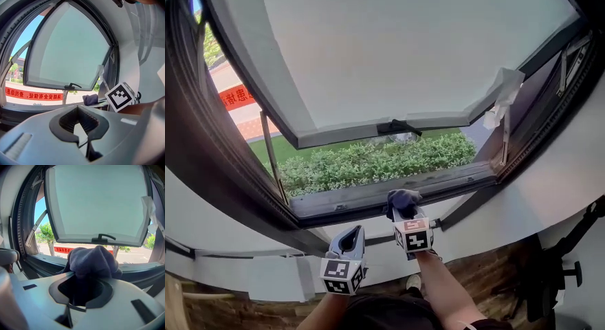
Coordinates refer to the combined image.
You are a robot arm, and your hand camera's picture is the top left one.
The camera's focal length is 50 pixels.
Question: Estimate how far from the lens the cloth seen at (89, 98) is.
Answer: 238 millimeters

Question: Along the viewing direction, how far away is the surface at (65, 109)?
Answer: 85 millimeters

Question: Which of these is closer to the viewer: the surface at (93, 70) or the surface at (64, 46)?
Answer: the surface at (64, 46)

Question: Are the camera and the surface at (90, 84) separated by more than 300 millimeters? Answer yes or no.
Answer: yes

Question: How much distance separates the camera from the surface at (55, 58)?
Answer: 317 millimeters

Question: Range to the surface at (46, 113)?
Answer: 60 millimeters

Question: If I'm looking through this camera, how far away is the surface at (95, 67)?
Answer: 634 millimeters

